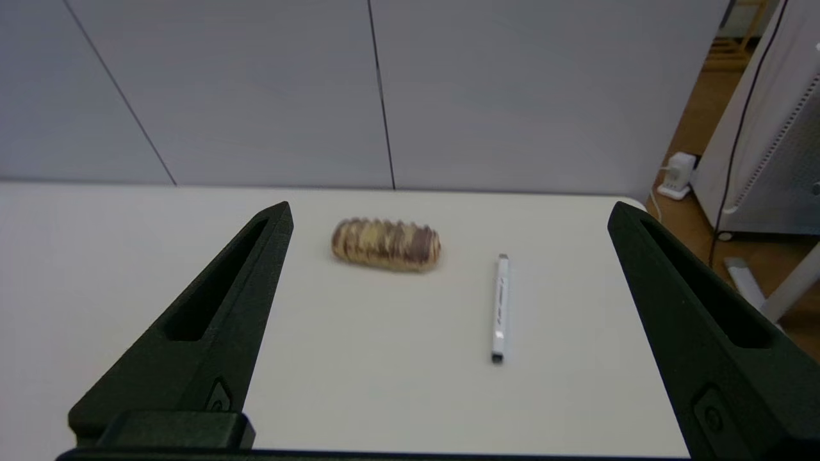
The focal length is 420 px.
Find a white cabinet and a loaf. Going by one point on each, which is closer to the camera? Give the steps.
White cabinet: at (769, 129), depth ≈ 127.4 cm
Loaf: at (385, 243), depth ≈ 56.1 cm
Comparison: 56.1 < 127.4
Closer to the camera: loaf
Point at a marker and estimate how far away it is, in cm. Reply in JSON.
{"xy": [499, 307], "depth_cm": 52.1}
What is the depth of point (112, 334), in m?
0.536
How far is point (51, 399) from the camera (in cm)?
47.3
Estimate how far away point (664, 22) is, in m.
0.478
